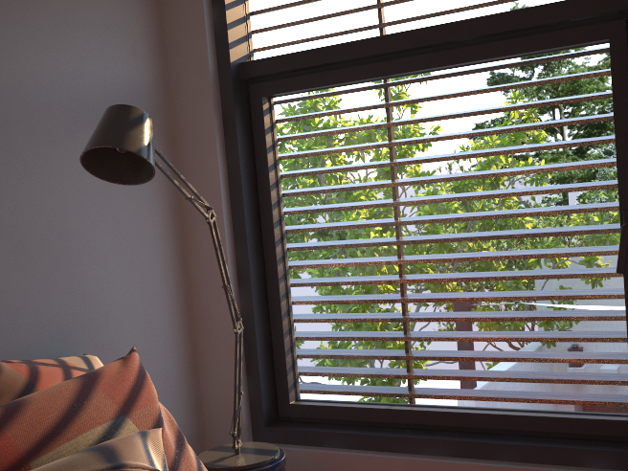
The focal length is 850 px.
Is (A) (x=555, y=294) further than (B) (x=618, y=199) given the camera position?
Yes

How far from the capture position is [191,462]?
2083mm

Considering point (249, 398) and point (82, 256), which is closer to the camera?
point (82, 256)

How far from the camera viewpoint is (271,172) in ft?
10.6

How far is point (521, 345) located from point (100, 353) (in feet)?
4.64

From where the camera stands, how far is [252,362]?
3.23m

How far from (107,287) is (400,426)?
45.2 inches

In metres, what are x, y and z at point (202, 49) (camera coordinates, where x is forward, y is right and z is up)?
(3.18, -0.41, 0.69)

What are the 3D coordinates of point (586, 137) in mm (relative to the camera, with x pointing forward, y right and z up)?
(2662, 858, 309)

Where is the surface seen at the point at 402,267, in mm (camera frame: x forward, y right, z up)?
(3018, 316, -115)

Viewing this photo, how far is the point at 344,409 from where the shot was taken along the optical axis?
313 centimetres

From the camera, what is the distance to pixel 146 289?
3080mm

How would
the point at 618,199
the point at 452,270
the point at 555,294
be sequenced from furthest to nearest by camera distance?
the point at 452,270 > the point at 555,294 > the point at 618,199

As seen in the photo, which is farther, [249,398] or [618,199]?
[249,398]

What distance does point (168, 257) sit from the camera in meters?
3.19

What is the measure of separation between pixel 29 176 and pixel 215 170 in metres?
0.74

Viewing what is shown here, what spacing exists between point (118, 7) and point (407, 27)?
1.02 meters

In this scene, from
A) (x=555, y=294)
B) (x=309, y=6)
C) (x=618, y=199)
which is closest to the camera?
(x=618, y=199)

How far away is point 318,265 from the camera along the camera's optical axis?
320 cm

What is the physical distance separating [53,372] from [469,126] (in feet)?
5.04

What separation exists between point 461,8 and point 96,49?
4.09 feet

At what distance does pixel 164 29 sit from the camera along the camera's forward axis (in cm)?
325

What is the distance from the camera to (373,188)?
3.05 meters
